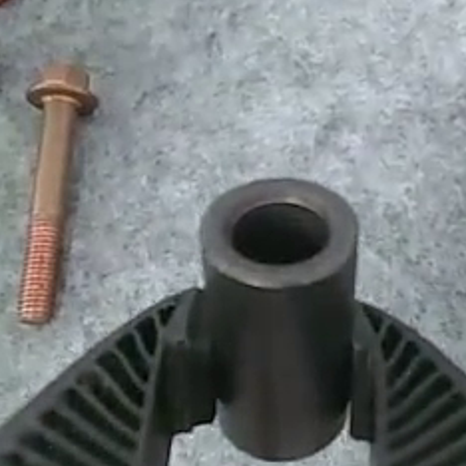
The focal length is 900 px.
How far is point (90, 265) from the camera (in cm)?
25.4
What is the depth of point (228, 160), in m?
0.260
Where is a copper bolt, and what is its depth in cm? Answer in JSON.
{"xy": [64, 96], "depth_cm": 26.4}
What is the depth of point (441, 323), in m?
0.231
